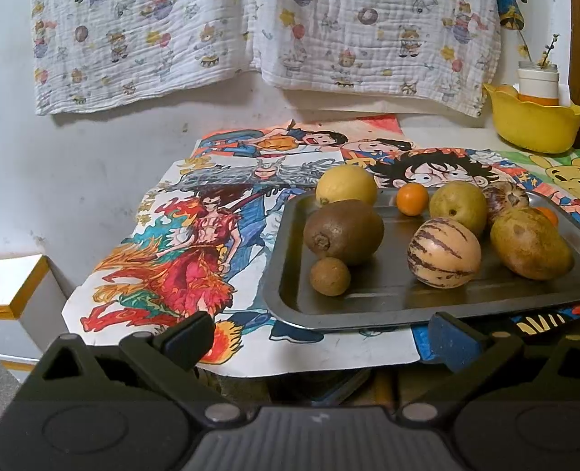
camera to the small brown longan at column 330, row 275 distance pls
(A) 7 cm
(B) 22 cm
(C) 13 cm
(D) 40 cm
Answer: B
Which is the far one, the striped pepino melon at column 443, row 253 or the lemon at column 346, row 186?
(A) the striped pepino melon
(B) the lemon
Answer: B
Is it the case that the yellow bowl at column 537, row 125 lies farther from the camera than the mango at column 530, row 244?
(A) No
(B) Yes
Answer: B
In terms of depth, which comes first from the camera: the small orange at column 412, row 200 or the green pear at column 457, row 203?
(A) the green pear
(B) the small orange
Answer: A
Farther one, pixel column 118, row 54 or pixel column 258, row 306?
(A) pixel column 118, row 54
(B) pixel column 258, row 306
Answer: A
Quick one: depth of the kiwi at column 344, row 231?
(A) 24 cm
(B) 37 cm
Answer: A
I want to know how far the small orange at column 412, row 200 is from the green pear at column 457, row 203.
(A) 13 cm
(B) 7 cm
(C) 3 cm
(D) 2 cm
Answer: B
